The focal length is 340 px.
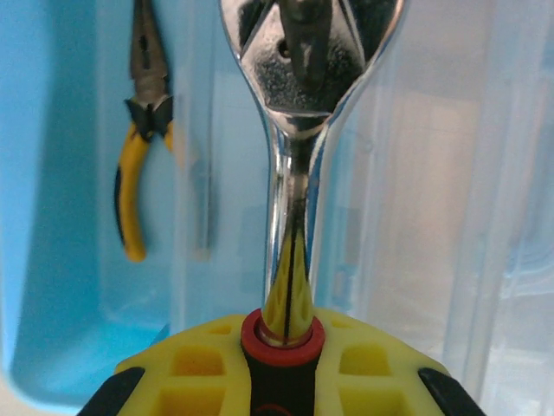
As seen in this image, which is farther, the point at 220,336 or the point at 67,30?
the point at 67,30

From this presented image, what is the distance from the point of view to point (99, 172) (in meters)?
0.210

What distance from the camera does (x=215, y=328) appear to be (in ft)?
0.261

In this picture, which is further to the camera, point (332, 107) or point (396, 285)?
point (396, 285)

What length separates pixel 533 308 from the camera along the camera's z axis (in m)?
0.204

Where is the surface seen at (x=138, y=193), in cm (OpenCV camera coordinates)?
(-8.5, -0.9, 21.1)

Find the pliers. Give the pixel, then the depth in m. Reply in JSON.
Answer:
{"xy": [143, 139], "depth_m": 0.197}

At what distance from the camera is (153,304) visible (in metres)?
0.222

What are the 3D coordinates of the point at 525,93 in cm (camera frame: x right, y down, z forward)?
(13.8, -6.3, 18.6)

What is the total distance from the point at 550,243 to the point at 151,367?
0.227 meters

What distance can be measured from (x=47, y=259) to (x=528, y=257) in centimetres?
27.0

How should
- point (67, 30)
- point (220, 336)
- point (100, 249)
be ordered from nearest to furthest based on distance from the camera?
1. point (220, 336)
2. point (67, 30)
3. point (100, 249)

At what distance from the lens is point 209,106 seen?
0.657ft

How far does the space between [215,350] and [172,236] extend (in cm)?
15.3

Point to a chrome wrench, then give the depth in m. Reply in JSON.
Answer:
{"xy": [294, 165], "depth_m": 0.063}

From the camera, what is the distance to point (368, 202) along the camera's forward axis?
0.202 metres

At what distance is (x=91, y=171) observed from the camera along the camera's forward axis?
0.207 metres

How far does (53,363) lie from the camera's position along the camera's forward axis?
17.9 centimetres

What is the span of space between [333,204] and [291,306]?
14.0cm
